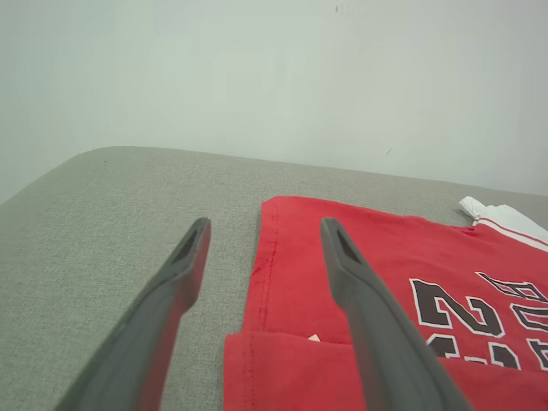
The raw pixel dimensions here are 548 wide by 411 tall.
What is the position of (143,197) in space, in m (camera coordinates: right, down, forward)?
(-0.157, -0.009, 0.328)

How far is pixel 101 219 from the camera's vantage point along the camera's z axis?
0.288 m

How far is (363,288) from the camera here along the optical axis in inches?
3.00

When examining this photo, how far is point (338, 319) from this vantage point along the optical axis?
0.223 metres

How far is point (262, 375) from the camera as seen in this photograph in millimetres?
167

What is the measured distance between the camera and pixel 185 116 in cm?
55.1

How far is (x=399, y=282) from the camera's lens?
0.839ft

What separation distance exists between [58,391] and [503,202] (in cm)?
58.3

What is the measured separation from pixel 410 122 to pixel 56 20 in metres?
0.694

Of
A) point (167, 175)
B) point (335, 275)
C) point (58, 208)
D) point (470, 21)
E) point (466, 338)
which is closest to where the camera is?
point (335, 275)

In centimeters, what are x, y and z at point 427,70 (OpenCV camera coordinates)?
(29.1, -25.7, 53.2)

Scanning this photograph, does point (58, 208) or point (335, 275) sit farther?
point (58, 208)

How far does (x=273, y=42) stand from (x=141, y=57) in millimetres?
243

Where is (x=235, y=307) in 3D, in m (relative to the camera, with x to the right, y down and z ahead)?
(-0.031, 0.081, 0.223)

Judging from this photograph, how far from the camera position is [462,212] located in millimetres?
397

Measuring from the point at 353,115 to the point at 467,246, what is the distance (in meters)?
0.348

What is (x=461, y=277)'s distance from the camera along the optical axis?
27.6 centimetres

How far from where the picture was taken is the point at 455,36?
502 millimetres

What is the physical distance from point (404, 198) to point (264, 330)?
0.961 feet

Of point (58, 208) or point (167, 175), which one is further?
point (167, 175)

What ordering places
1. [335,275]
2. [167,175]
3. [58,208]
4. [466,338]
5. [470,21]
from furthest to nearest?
[470,21]
[167,175]
[58,208]
[466,338]
[335,275]

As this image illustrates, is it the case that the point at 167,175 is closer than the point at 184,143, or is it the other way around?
the point at 167,175

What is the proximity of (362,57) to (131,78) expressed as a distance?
43.4 cm
